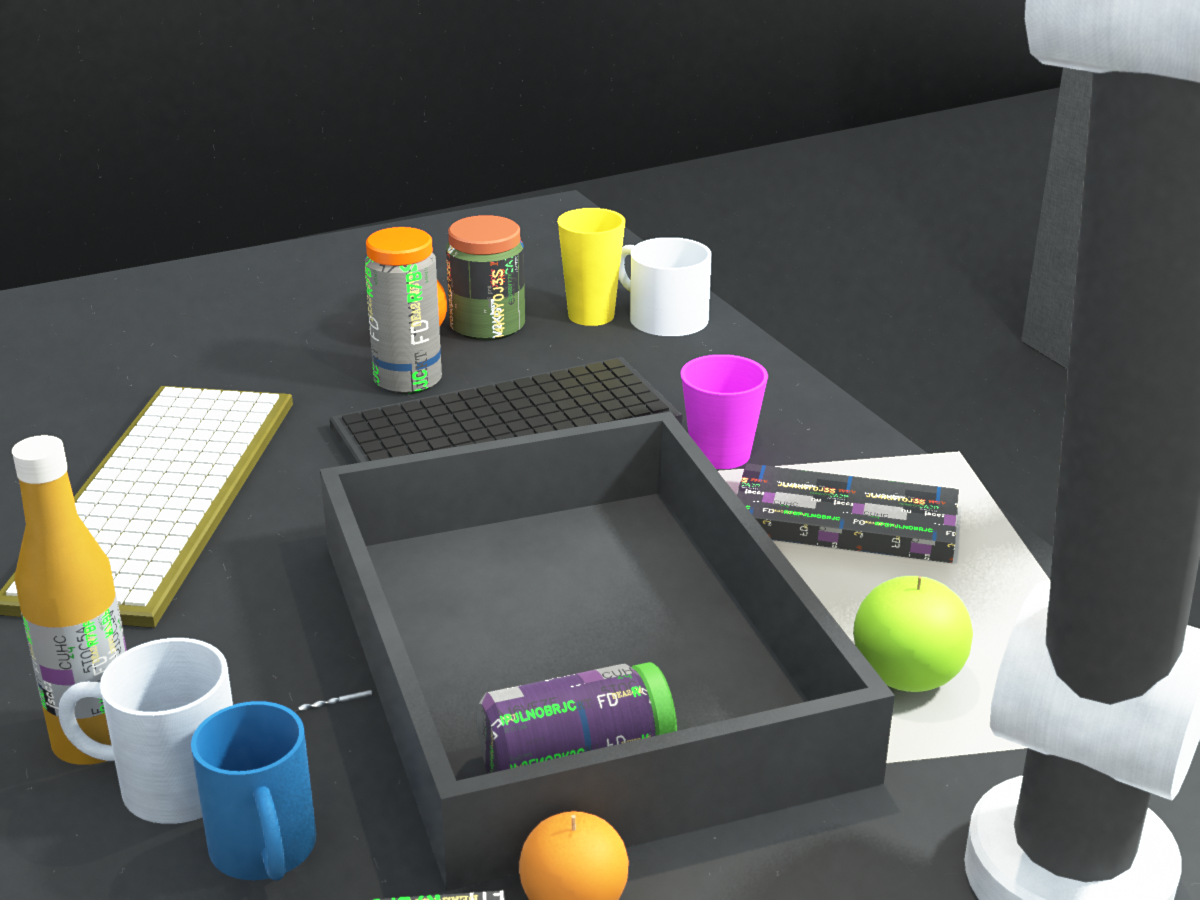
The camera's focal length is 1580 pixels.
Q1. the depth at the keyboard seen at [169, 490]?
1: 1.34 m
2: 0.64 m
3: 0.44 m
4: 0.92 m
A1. 1

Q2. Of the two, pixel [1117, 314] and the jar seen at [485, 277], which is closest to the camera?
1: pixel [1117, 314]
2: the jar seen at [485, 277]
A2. 1

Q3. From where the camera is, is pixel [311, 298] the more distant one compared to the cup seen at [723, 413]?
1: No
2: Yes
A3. 2

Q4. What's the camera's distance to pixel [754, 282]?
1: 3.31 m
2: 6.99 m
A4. 1

